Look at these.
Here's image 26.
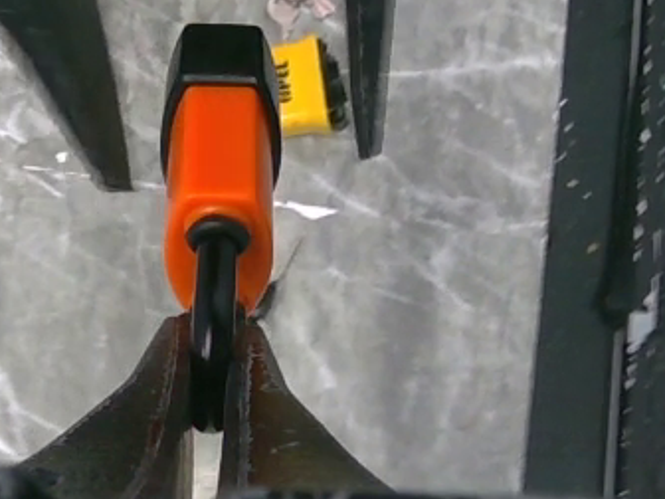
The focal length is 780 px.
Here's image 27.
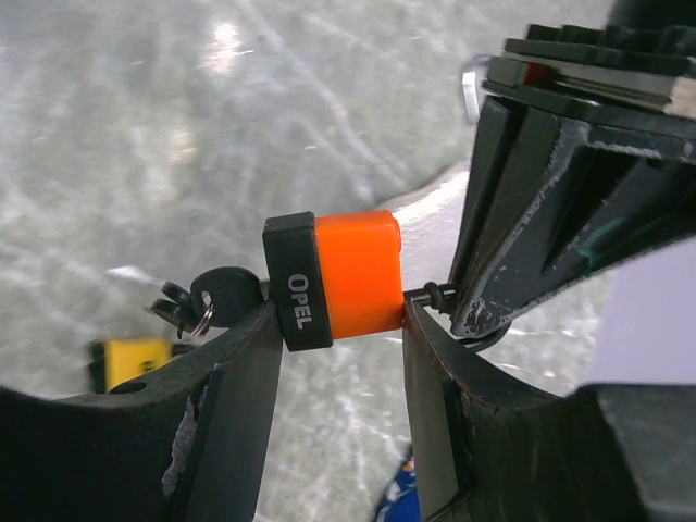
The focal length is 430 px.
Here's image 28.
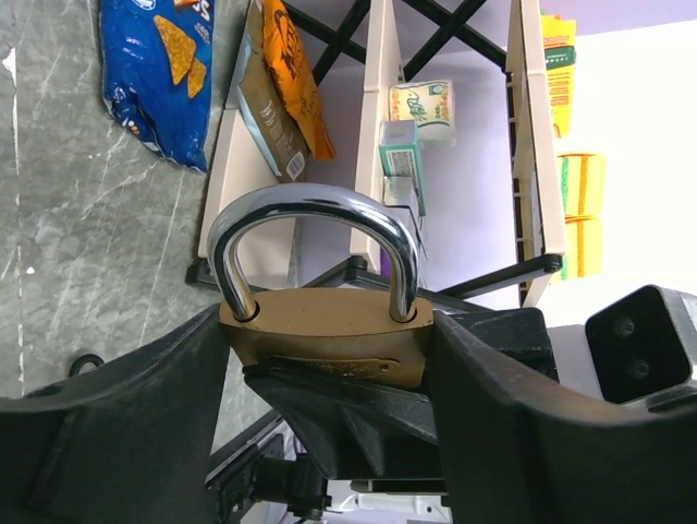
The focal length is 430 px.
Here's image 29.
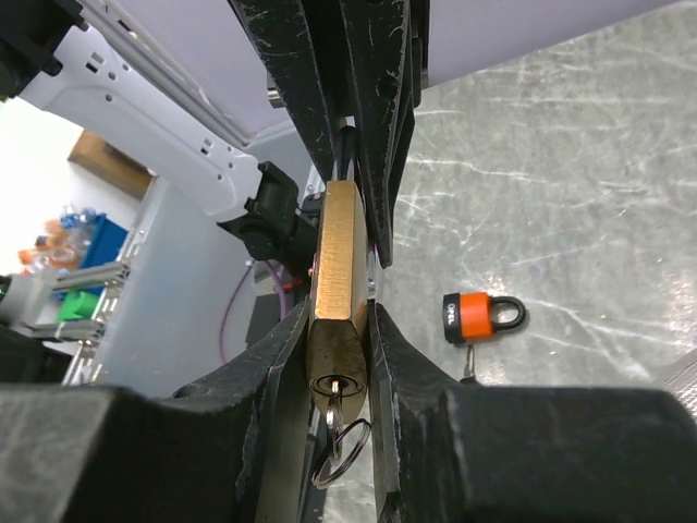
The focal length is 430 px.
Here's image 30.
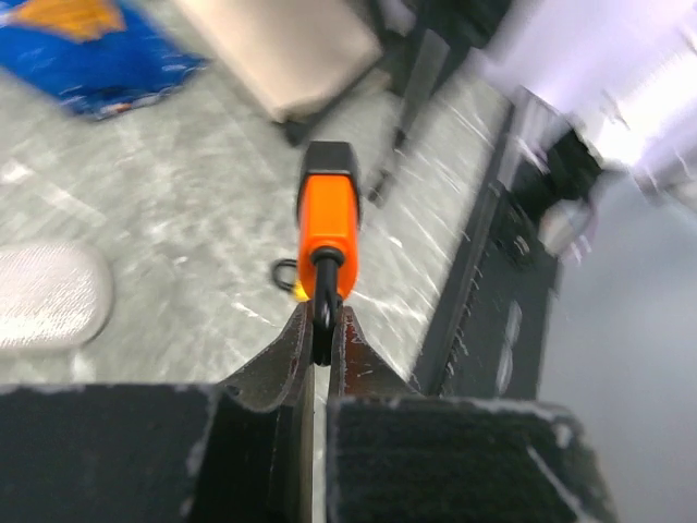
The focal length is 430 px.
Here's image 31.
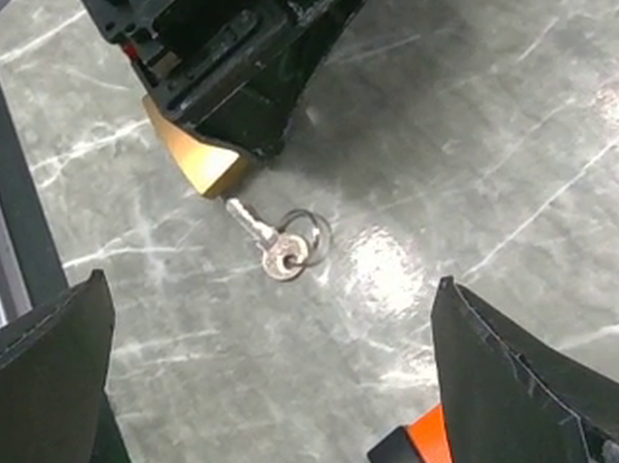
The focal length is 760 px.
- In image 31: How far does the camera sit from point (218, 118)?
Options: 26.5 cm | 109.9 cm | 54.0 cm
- 26.5 cm
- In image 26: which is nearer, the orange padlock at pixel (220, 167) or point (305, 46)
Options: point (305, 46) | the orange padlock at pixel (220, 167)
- the orange padlock at pixel (220, 167)
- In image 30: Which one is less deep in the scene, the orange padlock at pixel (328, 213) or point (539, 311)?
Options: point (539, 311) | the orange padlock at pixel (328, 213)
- the orange padlock at pixel (328, 213)
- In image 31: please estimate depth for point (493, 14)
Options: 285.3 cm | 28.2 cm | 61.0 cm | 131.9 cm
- 28.2 cm
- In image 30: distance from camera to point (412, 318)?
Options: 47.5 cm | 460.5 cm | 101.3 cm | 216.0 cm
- 47.5 cm
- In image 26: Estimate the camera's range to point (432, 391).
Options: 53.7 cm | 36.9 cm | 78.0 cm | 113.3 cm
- 36.9 cm
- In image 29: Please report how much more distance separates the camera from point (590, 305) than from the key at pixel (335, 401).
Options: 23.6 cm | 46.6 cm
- 23.6 cm
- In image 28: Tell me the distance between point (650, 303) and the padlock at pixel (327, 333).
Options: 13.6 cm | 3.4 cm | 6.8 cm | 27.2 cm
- 13.6 cm
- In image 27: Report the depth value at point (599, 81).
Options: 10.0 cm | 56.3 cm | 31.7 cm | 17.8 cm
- 10.0 cm
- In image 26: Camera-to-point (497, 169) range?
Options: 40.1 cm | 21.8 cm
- 40.1 cm
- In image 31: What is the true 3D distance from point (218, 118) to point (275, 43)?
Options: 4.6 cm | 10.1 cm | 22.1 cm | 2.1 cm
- 4.6 cm
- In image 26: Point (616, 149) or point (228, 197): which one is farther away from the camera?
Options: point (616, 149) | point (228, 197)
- point (616, 149)
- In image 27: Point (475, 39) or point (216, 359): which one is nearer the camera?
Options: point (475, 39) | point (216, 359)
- point (216, 359)
